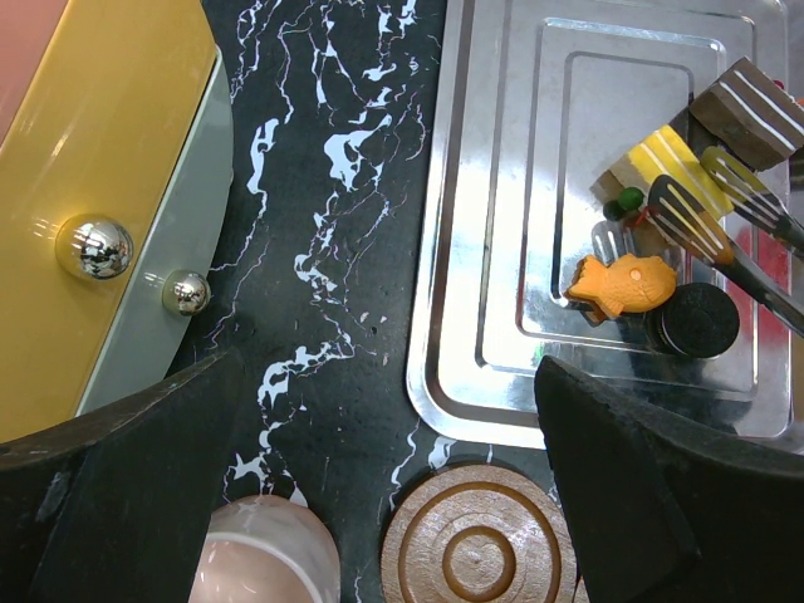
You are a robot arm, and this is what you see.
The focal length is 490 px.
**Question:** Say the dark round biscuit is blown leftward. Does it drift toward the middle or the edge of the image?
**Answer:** The middle

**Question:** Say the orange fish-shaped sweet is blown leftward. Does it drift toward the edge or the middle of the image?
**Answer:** The middle

